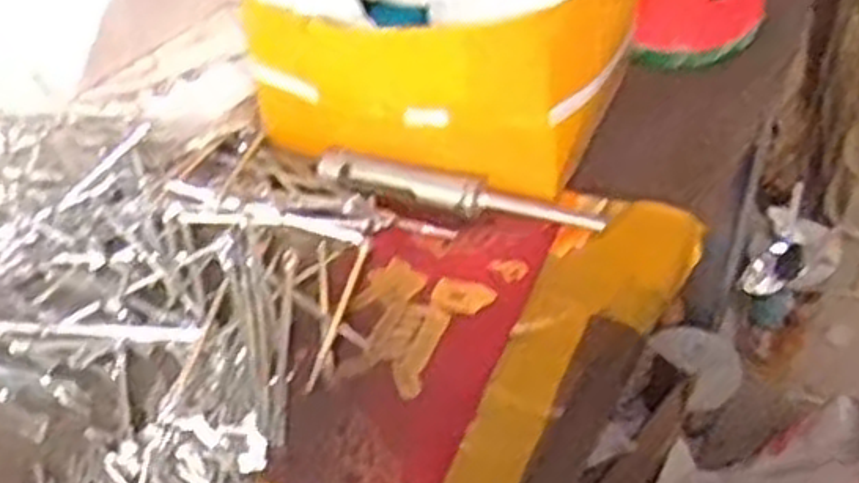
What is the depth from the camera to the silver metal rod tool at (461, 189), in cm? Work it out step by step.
Edges: (315, 165), (605, 227)
True size across the line of sight ~ 13.4 cm
Size in pixels = sqrt((605 - 315)**2 + (227 - 165)**2) = 297 px
Focal length ~ 1020 px
Depth = focal length * true size / size in pixels = 1020 * 13.4 / 297 = 46.0 cm
